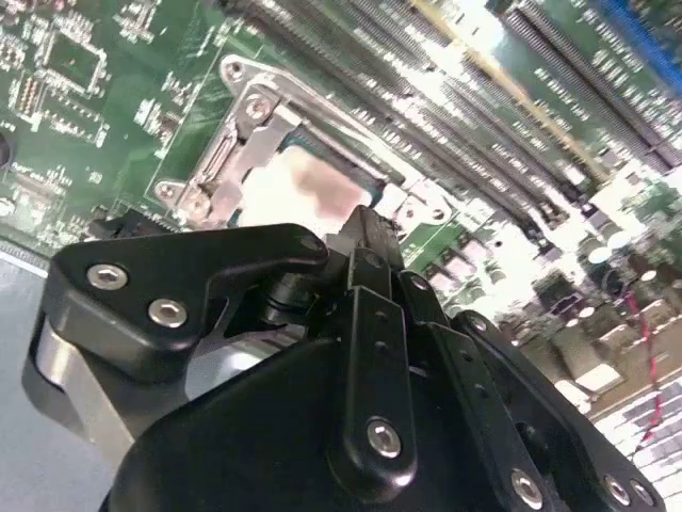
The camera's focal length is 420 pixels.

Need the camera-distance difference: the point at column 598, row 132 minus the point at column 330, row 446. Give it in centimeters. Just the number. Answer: 9.1
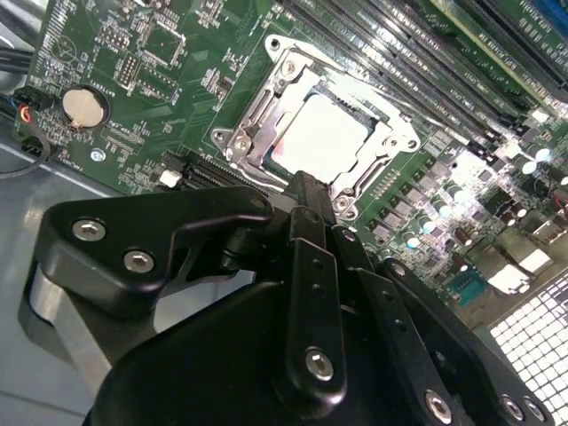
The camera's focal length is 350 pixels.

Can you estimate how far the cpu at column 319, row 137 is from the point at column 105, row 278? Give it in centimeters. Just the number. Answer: 14.6
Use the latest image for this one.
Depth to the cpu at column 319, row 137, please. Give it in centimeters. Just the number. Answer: 19.1
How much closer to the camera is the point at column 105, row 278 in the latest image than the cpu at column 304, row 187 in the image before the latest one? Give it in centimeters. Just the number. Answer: 9.6
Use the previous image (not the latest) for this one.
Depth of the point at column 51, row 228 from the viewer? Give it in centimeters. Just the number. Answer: 17.9
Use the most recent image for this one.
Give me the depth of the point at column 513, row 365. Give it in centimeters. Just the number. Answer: 21.1
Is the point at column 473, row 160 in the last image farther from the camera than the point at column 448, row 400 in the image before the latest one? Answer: Yep.
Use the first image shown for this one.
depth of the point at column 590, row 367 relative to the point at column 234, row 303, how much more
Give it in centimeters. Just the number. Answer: 9.4
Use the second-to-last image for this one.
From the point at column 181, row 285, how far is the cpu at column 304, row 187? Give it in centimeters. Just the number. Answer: 9.0
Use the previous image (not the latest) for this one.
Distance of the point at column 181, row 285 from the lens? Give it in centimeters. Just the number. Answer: 7.8
